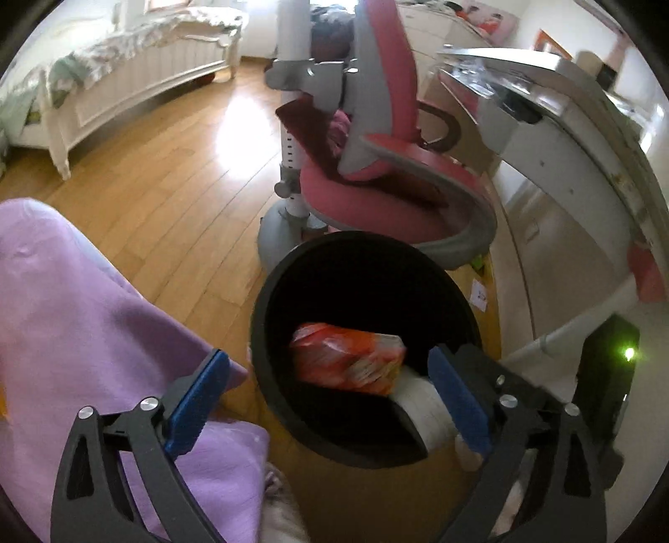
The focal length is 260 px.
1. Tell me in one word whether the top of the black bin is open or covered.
Open
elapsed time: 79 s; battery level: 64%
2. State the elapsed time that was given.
79 seconds
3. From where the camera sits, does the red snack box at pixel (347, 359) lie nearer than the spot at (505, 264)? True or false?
true
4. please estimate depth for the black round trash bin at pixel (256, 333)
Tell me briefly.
Maybe 9.0 inches.
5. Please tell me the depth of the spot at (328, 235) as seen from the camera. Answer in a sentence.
The spot at (328, 235) sits about 12.6 inches away.
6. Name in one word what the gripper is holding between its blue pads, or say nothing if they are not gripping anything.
Nothing
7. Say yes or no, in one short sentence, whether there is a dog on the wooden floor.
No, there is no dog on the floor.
